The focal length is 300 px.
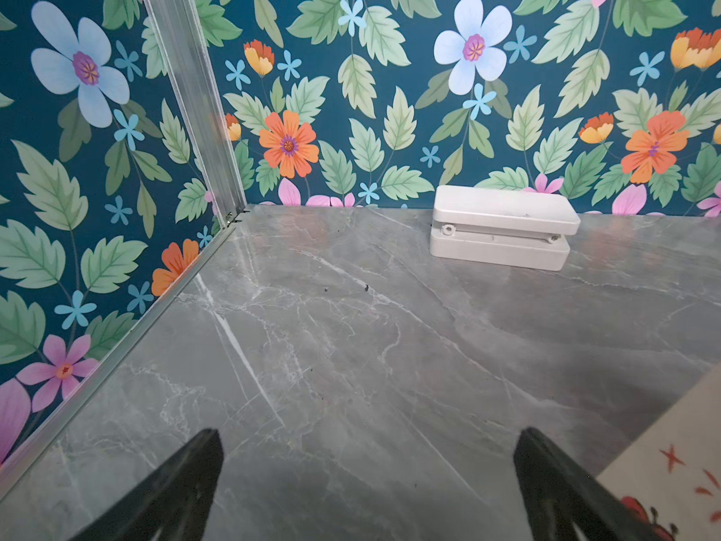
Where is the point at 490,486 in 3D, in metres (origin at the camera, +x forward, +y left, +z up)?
(0.167, -0.074, -0.114)

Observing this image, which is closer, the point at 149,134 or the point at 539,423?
the point at 539,423

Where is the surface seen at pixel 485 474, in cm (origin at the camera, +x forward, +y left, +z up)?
(17.1, -7.3, -11.1)

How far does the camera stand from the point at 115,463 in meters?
0.187

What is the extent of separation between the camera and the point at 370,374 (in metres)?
0.225

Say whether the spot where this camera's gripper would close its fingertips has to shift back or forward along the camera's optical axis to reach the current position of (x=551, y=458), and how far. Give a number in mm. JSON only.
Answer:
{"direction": "back", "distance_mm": 20}

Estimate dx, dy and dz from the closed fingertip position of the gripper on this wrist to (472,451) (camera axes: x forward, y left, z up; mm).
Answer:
(87, -66, -52)

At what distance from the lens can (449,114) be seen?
1.306ft

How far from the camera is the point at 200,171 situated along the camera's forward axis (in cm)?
45.3

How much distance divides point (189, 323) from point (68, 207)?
149 millimetres

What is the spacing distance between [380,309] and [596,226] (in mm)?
315

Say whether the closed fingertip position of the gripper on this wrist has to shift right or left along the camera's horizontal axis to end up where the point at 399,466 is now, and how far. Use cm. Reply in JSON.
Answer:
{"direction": "right", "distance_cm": 2.0}

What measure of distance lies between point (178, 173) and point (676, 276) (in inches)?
23.22

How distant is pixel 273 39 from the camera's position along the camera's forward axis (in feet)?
1.252

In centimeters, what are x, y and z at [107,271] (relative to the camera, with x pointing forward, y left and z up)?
(31.9, 25.9, -0.1)

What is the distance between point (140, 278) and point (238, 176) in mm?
203

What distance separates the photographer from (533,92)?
373 mm

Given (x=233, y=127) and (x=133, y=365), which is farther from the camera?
(x=233, y=127)

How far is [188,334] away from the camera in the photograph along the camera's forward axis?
266 mm

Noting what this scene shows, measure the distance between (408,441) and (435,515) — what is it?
38mm

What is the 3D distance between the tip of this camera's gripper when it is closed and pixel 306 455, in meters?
0.112

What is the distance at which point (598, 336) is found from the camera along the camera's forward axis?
0.242 meters

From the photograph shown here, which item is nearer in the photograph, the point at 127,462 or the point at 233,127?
the point at 127,462

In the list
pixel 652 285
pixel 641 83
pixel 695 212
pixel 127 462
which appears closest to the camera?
pixel 127 462

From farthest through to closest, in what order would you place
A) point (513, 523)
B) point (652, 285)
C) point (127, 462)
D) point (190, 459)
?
point (652, 285) > point (127, 462) > point (513, 523) > point (190, 459)

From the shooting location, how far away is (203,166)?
17.70 inches

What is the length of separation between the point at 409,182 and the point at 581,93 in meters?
0.233
